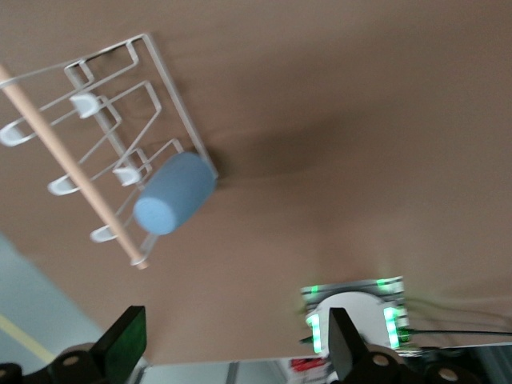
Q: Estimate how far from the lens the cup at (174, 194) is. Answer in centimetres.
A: It's 37.1 cm away.
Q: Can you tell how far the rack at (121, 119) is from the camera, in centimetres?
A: Estimated at 46.0 cm.
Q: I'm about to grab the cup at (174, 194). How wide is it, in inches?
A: Something like 2.9 in.
